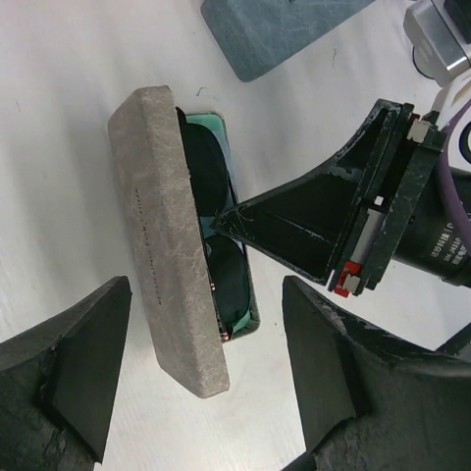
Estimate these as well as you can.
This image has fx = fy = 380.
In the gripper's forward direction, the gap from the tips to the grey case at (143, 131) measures 75 mm.
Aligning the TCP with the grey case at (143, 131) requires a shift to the left.
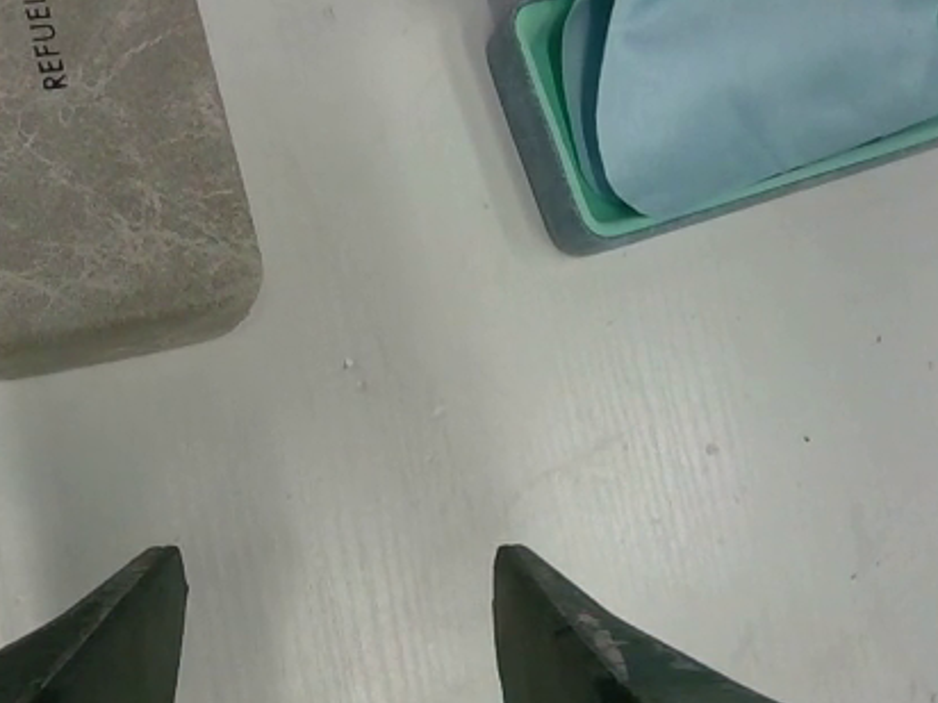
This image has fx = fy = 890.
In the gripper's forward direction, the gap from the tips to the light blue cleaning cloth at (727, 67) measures 156 mm.
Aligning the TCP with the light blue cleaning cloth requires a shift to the right.
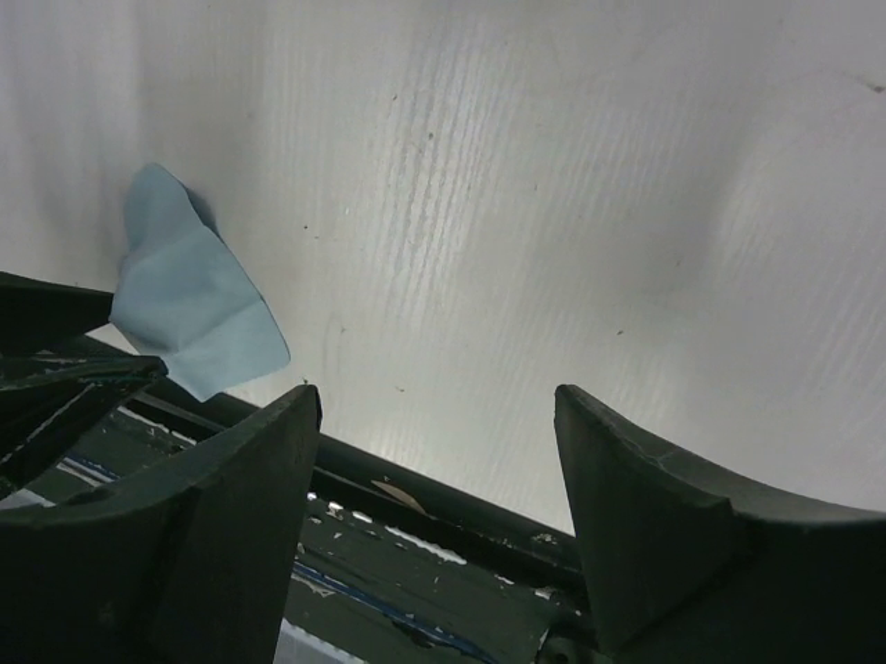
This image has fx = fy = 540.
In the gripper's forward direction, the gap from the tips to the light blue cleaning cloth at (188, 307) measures 110 mm.
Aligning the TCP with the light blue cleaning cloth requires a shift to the left.
